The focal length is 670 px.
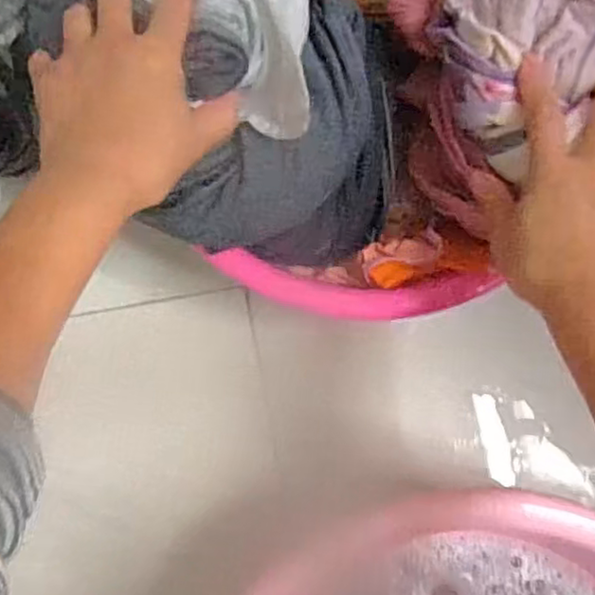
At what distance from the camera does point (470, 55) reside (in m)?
0.45

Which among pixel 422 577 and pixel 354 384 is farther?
pixel 354 384

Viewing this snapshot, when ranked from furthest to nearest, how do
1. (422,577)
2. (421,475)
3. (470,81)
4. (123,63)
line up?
(421,475) > (422,577) > (470,81) > (123,63)

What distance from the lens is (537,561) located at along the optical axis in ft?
1.72

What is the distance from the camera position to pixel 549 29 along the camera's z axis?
0.44 metres

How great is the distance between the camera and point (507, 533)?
538mm

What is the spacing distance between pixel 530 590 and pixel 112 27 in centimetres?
49.5

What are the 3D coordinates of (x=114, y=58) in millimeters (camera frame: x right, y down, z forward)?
(-98, -127, 365)

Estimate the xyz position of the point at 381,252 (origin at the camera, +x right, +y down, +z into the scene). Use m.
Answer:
(0.062, -0.032, 0.503)

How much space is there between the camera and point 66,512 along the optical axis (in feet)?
1.90

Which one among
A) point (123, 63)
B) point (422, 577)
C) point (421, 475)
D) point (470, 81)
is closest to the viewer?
point (123, 63)

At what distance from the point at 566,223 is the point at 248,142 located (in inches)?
7.53

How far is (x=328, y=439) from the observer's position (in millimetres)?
606

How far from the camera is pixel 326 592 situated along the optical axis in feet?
1.65

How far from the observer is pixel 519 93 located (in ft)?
1.45

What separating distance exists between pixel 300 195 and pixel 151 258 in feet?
0.71

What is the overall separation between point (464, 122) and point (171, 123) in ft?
0.68

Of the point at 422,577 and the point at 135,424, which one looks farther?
the point at 135,424

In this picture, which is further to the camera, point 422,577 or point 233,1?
point 422,577

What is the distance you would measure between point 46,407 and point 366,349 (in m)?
0.28

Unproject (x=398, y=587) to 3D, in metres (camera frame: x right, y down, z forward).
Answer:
(0.078, 0.226, 0.514)

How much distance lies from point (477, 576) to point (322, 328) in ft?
0.79

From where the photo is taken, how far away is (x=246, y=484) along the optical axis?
1.996 ft
